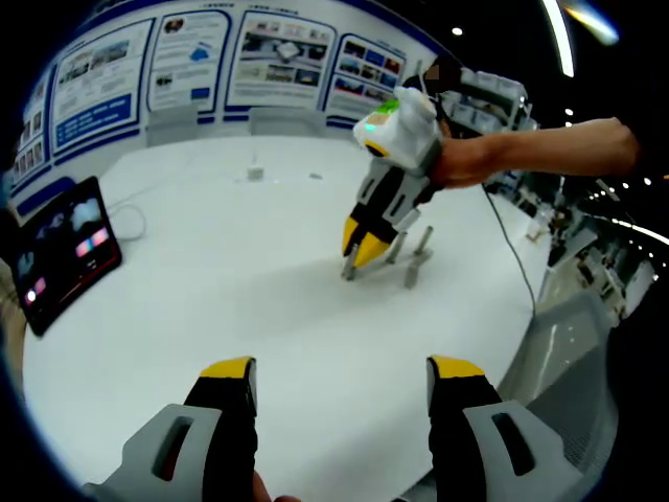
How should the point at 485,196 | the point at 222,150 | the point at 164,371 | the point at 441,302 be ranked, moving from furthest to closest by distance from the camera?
the point at 485,196 > the point at 222,150 > the point at 441,302 > the point at 164,371

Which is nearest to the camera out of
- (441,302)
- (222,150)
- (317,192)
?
(441,302)

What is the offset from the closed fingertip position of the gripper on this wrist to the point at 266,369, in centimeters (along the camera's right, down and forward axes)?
(-6.9, 4.5, 6.1)

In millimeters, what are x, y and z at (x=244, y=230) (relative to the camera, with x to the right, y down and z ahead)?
(-146, -40, 324)

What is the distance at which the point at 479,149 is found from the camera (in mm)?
187

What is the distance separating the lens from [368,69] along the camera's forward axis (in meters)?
1.810

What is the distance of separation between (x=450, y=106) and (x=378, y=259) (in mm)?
2825

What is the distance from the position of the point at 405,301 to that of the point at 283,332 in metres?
0.162

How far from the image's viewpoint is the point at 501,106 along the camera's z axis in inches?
64.30

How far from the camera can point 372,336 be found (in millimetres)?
231

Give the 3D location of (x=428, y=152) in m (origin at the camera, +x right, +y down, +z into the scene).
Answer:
(0.085, -0.098, 0.182)

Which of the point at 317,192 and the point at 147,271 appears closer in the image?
the point at 147,271

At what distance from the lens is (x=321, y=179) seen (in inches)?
21.99

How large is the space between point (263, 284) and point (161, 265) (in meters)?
0.152

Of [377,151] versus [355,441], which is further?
[377,151]

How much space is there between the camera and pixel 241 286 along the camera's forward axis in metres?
0.244

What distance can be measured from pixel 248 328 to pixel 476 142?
318 mm

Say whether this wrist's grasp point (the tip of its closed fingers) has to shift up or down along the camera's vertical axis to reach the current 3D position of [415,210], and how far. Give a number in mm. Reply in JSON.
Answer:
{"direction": "up", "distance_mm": 105}

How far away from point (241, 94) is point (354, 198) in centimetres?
186.4

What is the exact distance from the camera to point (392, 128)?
0.165 meters

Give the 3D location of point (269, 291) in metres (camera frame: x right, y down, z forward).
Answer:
(-0.080, 0.041, 0.249)

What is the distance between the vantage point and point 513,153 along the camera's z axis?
0.177 metres

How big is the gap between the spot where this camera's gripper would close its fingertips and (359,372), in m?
0.097

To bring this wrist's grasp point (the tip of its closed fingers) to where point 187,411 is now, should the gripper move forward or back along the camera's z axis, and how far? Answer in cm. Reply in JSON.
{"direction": "back", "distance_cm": 6.8}

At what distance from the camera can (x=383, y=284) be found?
0.980ft

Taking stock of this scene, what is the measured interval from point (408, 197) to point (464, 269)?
0.836ft

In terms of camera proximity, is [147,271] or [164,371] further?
[147,271]
